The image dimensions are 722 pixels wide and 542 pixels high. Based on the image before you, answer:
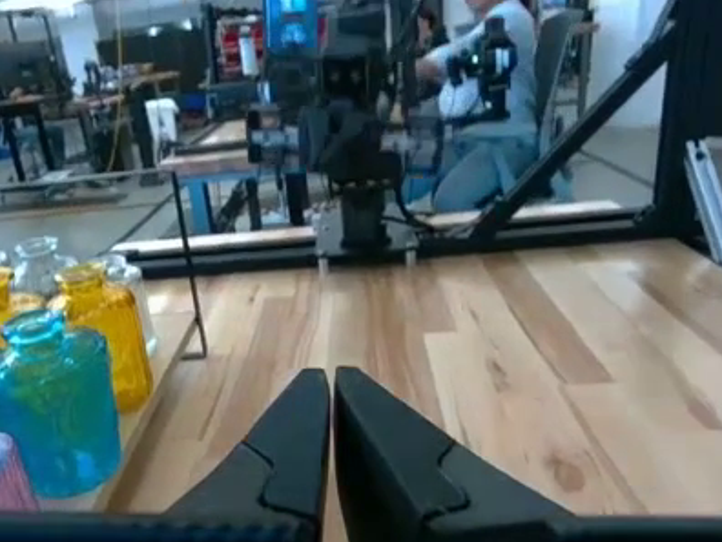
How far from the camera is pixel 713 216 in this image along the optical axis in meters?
0.681

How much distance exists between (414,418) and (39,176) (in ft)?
17.570

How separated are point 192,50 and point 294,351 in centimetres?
451.3

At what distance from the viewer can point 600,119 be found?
702 mm

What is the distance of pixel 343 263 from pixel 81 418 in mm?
480

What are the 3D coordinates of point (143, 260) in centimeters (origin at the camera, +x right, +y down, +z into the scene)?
(-30.8, -1.6, 80.2)

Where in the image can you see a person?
(524, 37)

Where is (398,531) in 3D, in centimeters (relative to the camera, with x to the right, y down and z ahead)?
(0.4, 2.9, 6.7)

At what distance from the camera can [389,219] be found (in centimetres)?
76.5

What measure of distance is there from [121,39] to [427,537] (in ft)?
16.724

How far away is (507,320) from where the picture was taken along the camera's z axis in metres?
0.579

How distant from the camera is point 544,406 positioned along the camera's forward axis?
44.6 centimetres

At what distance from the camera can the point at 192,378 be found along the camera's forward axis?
0.511 meters

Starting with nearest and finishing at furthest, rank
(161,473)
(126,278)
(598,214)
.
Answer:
(161,473)
(126,278)
(598,214)

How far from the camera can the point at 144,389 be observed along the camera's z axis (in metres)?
0.394

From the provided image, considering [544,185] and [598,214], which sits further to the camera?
[598,214]

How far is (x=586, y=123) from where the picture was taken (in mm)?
706

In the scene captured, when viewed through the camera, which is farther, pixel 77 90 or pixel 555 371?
pixel 77 90
